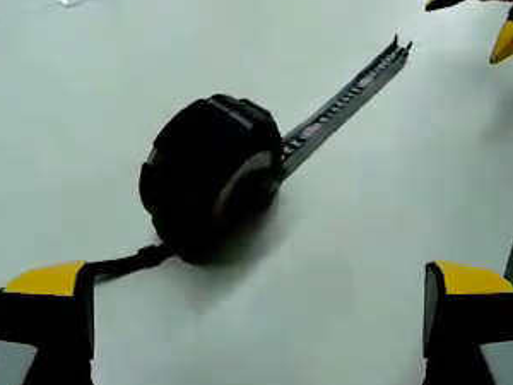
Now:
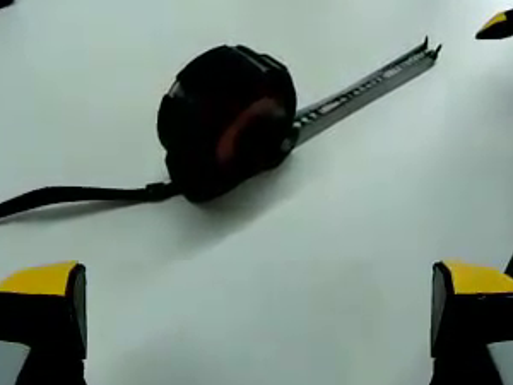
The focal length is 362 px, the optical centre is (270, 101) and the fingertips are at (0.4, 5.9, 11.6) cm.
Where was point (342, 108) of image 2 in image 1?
[324, 129]
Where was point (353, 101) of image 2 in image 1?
[333, 119]
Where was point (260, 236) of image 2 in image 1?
[260, 281]
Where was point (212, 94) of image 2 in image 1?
[198, 159]
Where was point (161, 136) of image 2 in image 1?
[145, 201]
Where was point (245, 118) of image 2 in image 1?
[236, 178]
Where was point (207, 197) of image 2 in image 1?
[206, 257]
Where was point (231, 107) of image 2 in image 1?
[221, 171]
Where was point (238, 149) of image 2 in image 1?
[231, 205]
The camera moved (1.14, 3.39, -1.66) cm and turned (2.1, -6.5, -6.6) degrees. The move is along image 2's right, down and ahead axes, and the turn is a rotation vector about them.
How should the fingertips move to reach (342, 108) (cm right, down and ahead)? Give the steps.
In image 1: (324, 129)
Lens distortion: small
Without the rotation = (324, 129) rotated by (-2.1, 6.5, 6.6) degrees = (363, 152)
Shift in y = 152 − 108 = 44 px
Pixels from centre = 152 − 101 = 51 px
Depth = (focal length × move down − pixels from centre × move ahead) / shift = (362 × 3.39 − 51 × (-1.66)) / 44 = (1227.18 − (-84.66)) / 44 = 1311.84 / 44 = 29.8 cm
Right of the camera = (x − centre x) × depth / focal length = (342 − 270) × 29.8 / 362 = 5.9 cm
Down from the camera = (y − centre y) × depth / focal length = (108 − 101) × 29.8 / 362 = 0.6 cm
From the fingertips = (right, down, depth) − fingertips = (5.9, 0.6, 29.8) − (0.4, 5.9, 11.6) = (5.5, -5.3, 18.2) cm
Between the fingers? no
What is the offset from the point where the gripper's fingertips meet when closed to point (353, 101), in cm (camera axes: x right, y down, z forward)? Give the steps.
In image 1: (333, 119)
Lens distortion: small
Without the rotation = (333, 119) rotated by (-2.1, 6.5, 6.6) degrees = (373, 143)
Shift in y = 143 − 101 = 42 px
Pixels from centre = 143 − 101 = 42 px
Depth = (focal length × move down − pixels from centre × move ahead) / shift = (362 × 3.39 − 42 × (-1.66)) / 42 = (1227.18 − (-69.72)) / 42 = 1296.9 / 42 = 30.9 cm
Right of the camera = (x − centre x) × depth / focal length = (353 − 270) × 30.9 / 362 = 7.1 cm
Down from the camera = (y − centre y) × depth / focal length = (101 − 101) × 30.9 / 362 = 0.0 cm
From the fingertips = (right, down, depth) − fingertips = (7.1, 0.0, 30.9) − (0.4, 5.9, 11.6) = (6.7, -5.9, 19.3) cm
Between the fingers? no
